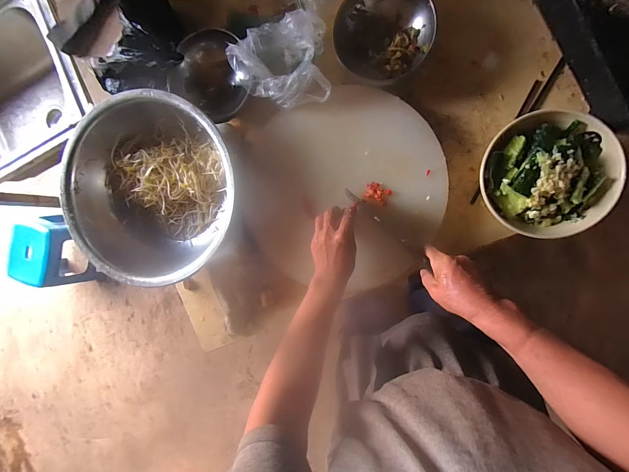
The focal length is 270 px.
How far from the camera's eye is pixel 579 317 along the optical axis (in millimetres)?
1207

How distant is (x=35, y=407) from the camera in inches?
73.37

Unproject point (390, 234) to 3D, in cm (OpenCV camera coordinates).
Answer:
(14.7, -0.3, 53.0)

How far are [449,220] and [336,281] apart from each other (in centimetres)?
26.8

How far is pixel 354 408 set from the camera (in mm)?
372

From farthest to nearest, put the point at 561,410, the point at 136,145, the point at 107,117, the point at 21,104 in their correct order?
the point at 21,104 > the point at 136,145 > the point at 107,117 > the point at 561,410

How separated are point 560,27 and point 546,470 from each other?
63.0 centimetres

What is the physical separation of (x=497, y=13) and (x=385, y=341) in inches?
25.28

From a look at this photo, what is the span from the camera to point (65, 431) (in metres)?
1.797

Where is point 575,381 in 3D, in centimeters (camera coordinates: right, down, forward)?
(27.9, 15.6, 29.3)

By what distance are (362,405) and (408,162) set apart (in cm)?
40.7

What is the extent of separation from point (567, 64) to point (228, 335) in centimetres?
84.4

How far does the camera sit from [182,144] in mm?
589

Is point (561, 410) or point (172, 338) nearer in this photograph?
point (561, 410)

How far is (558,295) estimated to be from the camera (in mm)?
1216

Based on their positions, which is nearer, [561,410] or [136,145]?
[561,410]

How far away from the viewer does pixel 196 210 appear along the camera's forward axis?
62.1 centimetres

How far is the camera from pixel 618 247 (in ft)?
3.746

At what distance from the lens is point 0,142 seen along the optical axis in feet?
3.544

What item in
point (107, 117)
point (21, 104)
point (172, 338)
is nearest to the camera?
point (107, 117)

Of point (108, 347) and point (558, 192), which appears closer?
point (558, 192)

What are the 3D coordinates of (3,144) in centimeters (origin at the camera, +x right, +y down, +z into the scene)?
(-122.6, -36.2, 108.2)

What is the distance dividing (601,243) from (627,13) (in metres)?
1.129
